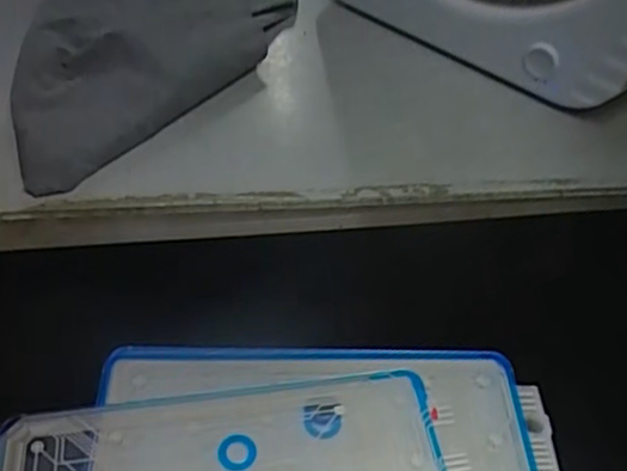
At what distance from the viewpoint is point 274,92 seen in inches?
14.26

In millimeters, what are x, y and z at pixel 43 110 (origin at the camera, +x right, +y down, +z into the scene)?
(-125, -58, 327)

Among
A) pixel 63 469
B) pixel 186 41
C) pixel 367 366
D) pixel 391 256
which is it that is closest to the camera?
pixel 63 469

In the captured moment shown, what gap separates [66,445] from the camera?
0.178m

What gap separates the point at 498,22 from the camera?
1.213 ft

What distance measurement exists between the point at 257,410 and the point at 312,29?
0.892ft

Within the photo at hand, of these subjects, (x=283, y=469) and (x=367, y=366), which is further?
(x=367, y=366)

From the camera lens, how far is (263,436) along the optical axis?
0.600ft

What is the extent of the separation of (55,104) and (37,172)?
0.134 ft

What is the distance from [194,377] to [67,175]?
147 millimetres

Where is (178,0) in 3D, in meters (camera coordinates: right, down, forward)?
(-0.075, -0.130, 0.392)

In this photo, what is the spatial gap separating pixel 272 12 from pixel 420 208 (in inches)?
6.32

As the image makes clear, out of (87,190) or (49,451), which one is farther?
(87,190)

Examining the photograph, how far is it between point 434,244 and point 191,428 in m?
0.147

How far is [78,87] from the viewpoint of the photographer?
0.340m

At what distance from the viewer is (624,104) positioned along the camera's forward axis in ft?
1.171

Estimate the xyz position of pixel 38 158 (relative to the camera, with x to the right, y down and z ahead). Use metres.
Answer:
(-0.120, -0.034, 0.309)

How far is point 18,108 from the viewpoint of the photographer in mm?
330

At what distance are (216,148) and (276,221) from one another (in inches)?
2.58

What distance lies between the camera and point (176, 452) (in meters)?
0.177

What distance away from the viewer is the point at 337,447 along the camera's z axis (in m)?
0.181

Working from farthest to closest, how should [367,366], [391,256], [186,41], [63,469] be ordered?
[186,41]
[391,256]
[367,366]
[63,469]

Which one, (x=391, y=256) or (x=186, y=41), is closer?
(x=391, y=256)
